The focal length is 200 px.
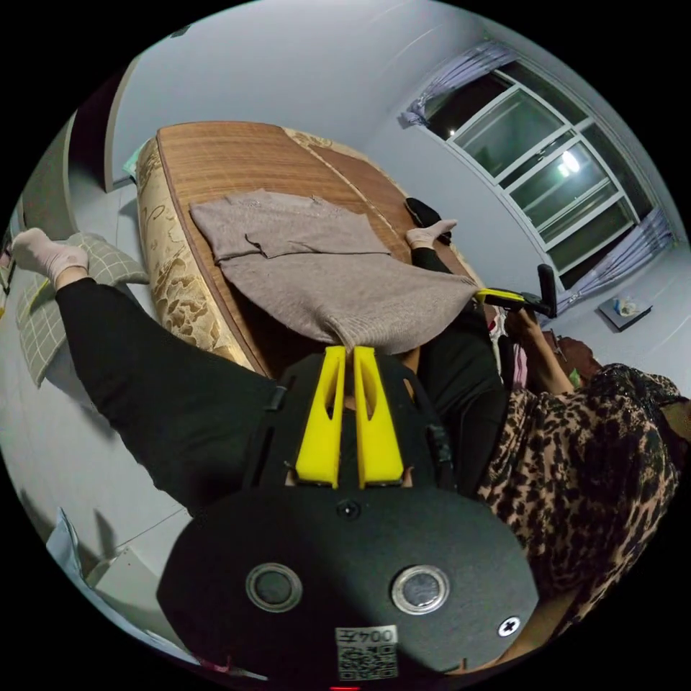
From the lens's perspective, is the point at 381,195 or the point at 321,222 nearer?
the point at 321,222

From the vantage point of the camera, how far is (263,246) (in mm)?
431

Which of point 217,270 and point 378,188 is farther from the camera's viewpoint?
point 378,188

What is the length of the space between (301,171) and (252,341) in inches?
34.65

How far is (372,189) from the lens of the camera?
1.01 meters

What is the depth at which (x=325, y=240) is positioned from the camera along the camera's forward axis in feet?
1.86

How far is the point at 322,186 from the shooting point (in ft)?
2.38

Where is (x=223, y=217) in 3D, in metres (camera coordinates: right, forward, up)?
(-0.317, 0.392, 0.343)

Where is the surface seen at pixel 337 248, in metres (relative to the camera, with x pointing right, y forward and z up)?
(-0.033, 0.577, 0.316)

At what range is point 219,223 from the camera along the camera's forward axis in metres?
0.38

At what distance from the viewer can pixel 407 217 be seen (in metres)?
1.10

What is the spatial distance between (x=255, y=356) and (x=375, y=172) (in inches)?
70.47

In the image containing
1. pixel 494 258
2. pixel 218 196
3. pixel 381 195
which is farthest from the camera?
pixel 494 258

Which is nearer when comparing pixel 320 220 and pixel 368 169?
pixel 320 220

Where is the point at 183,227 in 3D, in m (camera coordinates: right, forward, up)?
(-0.392, 0.333, 0.297)

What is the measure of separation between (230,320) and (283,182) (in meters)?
0.65

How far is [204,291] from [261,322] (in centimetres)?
13.5

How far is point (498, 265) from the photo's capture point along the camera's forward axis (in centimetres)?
152.6

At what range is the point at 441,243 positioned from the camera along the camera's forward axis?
122.5 cm

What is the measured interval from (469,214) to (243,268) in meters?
2.08

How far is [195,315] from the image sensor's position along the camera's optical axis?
1.031 feet

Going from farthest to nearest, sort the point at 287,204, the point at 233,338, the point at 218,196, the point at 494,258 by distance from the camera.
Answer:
the point at 494,258, the point at 287,204, the point at 218,196, the point at 233,338

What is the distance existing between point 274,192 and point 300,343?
0.58m
